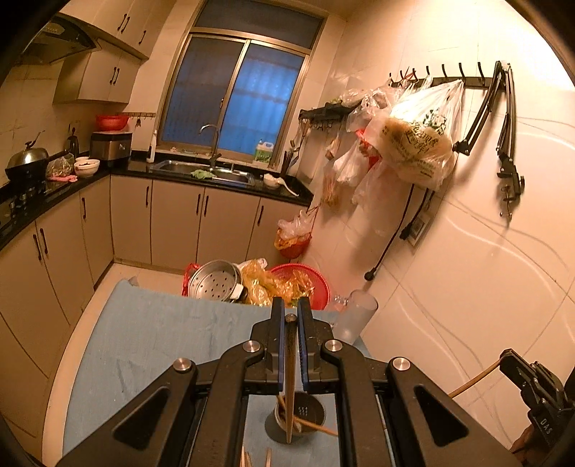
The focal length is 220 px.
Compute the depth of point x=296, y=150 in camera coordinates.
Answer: about 1.620m
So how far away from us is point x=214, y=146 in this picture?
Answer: about 1.717m
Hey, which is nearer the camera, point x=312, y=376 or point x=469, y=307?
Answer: point x=312, y=376
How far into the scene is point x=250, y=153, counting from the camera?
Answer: about 1.845m
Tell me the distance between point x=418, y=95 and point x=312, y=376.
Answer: about 0.670m
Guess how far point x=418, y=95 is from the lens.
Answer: about 0.413m
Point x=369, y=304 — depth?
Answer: about 0.502m
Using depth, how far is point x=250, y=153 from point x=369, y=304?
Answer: about 1.746m
